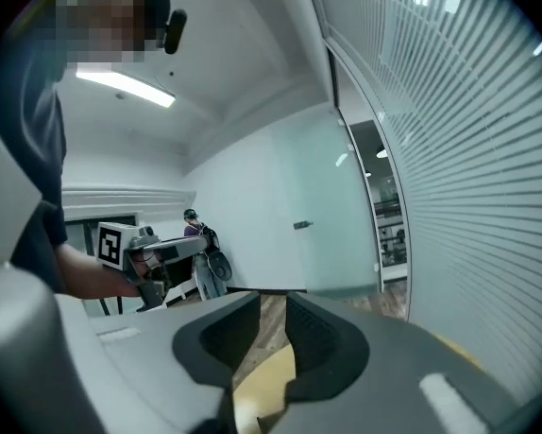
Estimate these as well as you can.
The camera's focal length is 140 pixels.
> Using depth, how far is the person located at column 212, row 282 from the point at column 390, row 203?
Around 2.70 m.
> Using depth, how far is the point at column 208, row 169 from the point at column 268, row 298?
Around 2.41 m.
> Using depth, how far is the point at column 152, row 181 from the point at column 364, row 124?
Around 3.54 m.
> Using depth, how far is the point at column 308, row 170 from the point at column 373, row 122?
Around 1.14 m.
